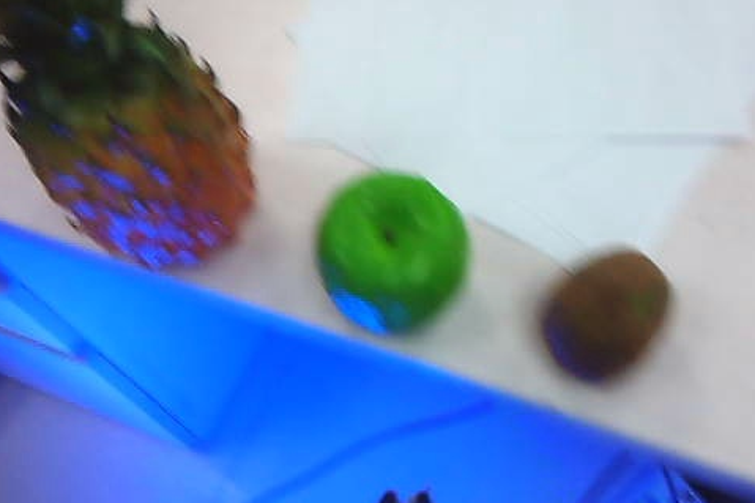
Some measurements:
is the brown kiwi located at (604, 312) more right than the gripper fingers
Yep.

Is the separation between the apple located at (393, 240) and the tool tip below 10cm?
Nope.

Work out how far the brown kiwi located at (604, 312) is from the camera's viewpoint.
34.5cm.

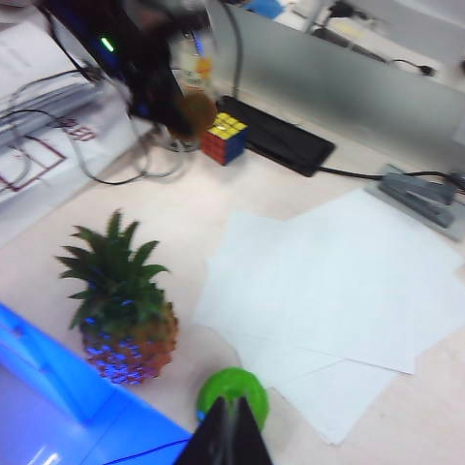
is the pineapple located at (125, 319) more right than the gripper fingers
Nope.

Work out how far the pineapple located at (125, 319) is from the camera's viewpoint.
43.7cm.

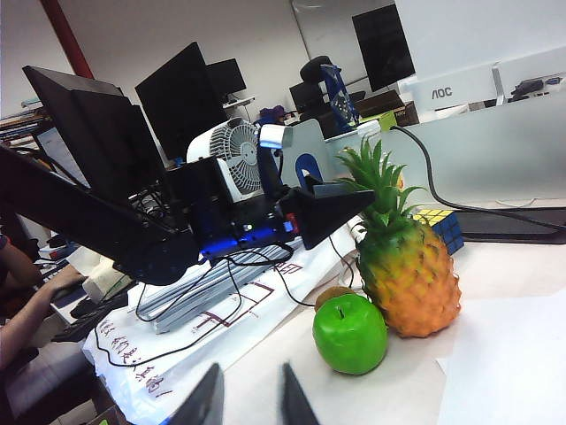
is the pineapple located at (405, 269) more right than the gripper fingers
Yep.

Work out how far the pineapple located at (405, 269) is from the camera's viewpoint.
41.6cm.

